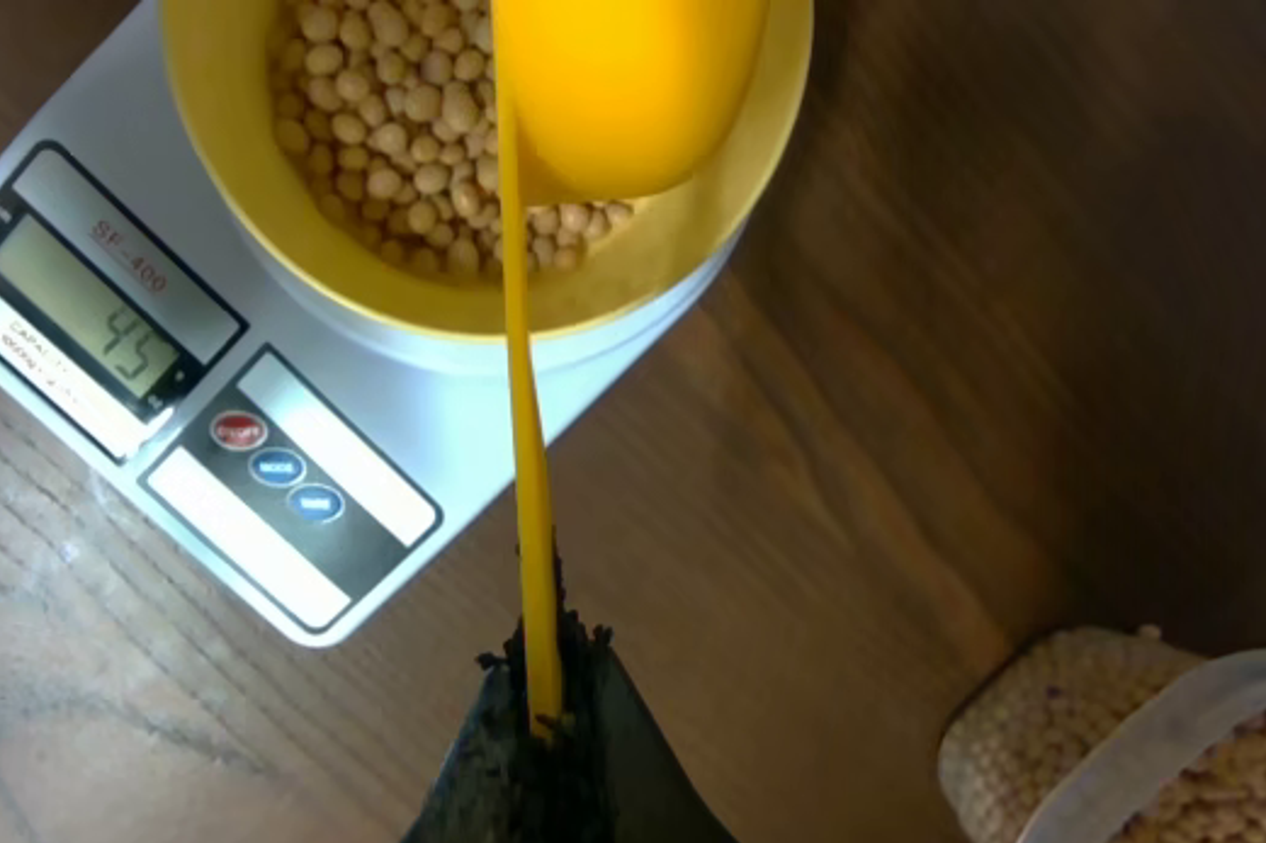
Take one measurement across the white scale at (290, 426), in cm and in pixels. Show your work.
True size ≈ 15.0 cm
Edge pixels: (18, 138), (435, 552)
Size in pixels = √((435 − 18)² + (552 − 138)²) = 588 px
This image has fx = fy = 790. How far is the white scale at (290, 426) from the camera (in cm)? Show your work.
Depth = focal length × true size ÷ size in pixels = 790 × 15.0 ÷ 588 = 20.2 cm
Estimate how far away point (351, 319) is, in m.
0.19
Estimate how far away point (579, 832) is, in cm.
6.1
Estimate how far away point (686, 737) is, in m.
0.26
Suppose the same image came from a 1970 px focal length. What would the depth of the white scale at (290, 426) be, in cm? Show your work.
Depth = focal length × true size ÷ size in pixels = 1970 × 15.0 ÷ 588 = 50.3 cm
